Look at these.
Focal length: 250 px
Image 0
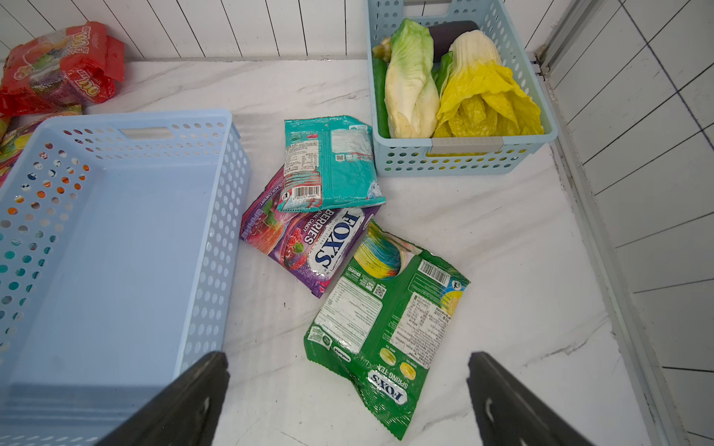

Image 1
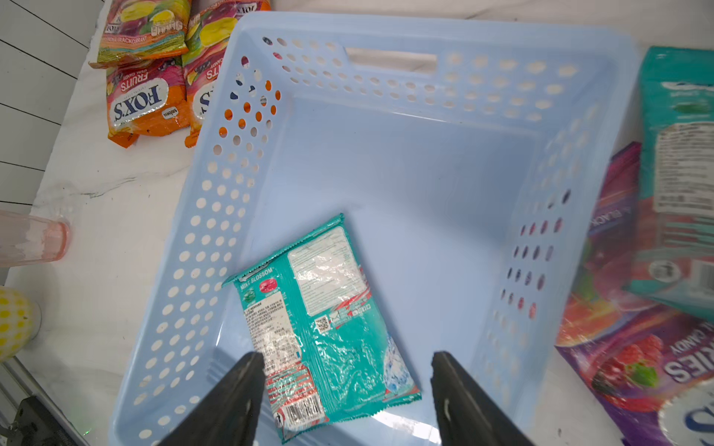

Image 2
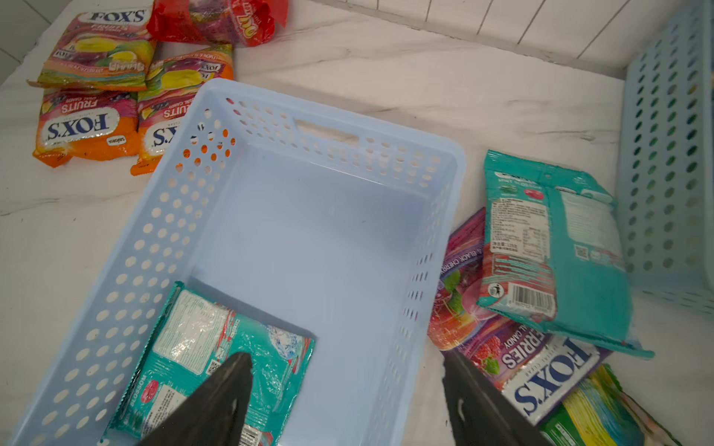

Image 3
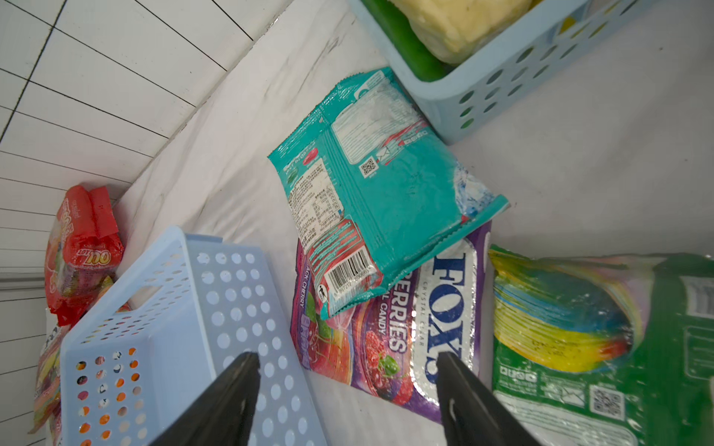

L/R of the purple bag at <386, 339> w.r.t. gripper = right
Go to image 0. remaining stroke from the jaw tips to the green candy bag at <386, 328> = 0.134 m
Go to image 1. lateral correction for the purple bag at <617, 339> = right
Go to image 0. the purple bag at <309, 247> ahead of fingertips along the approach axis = 0.199 m
